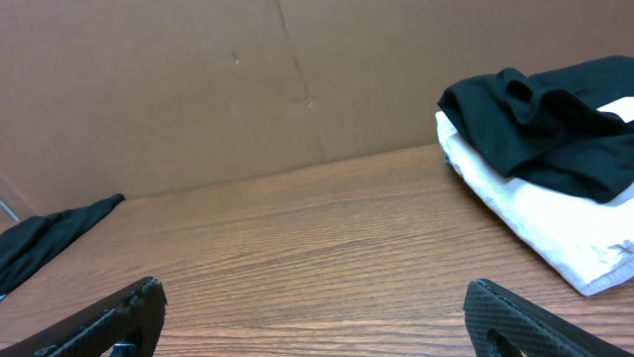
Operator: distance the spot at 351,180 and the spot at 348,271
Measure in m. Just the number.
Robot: 0.216
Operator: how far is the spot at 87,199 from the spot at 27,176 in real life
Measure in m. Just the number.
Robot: 0.150
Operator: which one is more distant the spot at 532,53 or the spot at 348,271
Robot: spot at 532,53
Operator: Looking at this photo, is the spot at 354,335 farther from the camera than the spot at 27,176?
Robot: No
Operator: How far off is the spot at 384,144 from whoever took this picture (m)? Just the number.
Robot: 0.618
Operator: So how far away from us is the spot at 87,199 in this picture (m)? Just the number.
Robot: 0.790
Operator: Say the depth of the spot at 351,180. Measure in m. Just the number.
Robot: 0.554
